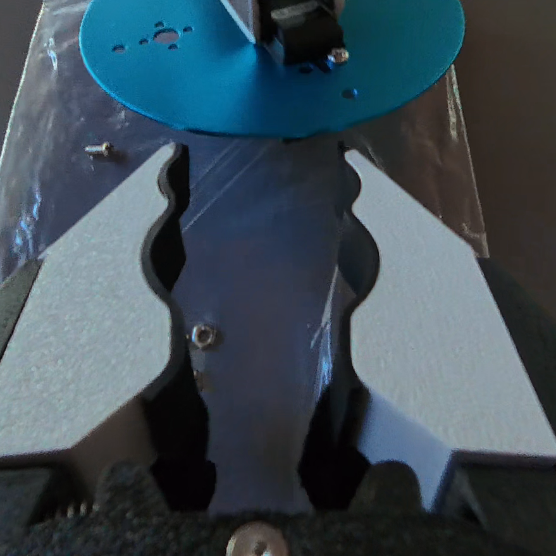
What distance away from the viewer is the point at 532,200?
176 mm

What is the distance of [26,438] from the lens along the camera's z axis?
67mm

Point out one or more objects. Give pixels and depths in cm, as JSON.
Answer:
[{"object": "bag", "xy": [28, 188], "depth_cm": 18.4}, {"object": "loose screw", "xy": [97, 150], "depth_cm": 18.4}, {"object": "small nut", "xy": [202, 334], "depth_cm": 16.7}, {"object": "servo", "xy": [307, 30], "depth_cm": 13.4}]

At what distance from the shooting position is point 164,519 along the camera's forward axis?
5.7cm

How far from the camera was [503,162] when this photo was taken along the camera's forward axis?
18.0 centimetres

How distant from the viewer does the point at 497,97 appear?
0.617 feet

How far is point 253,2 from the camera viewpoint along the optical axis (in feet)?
0.423

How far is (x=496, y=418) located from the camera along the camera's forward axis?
0.070 metres

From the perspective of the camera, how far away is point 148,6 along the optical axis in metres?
0.150
